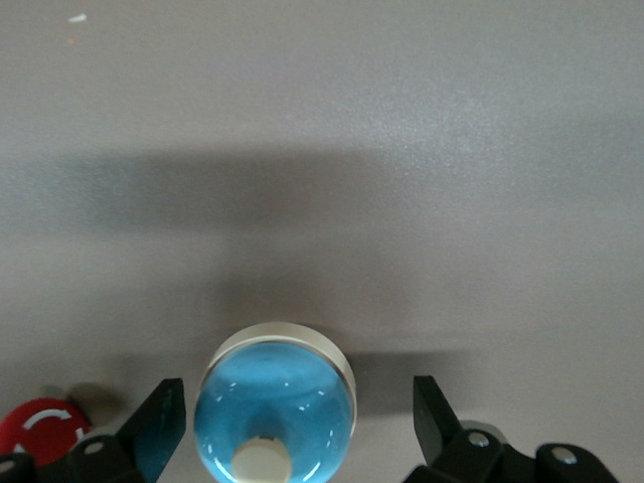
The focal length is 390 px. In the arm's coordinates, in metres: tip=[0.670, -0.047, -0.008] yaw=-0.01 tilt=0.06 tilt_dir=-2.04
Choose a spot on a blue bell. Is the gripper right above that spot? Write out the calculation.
Blue bell: at (274, 409)
Spot straight below the gripper: (298, 384)
Gap right in the image: about -0.005 m
Gap up in the image: about 0.011 m (as if seen from straight overhead; perspective puts the point's pixel below the landing spot)
Image right, in the arm's axes = (cos(yaw), sin(yaw)) = (cos(-0.01), sin(-0.01)) = (1.000, -0.010)
Image up, in the arm's axes = (-sin(yaw), cos(yaw)) = (0.010, 1.000)
Move = gap right * image right + gap up * image up = -0.005 * (1.000, -0.010) + 0.011 * (0.010, 1.000) = (-0.005, 0.011) m
Goal = tip + move = (0.670, -0.047) + (-0.005, 0.011) = (0.665, -0.036) m
Length of the move = sqrt((-0.005)^2 + 0.011^2) = 0.012 m
Lined up (within 0.02 m)? 0.012 < 0.02, so yes
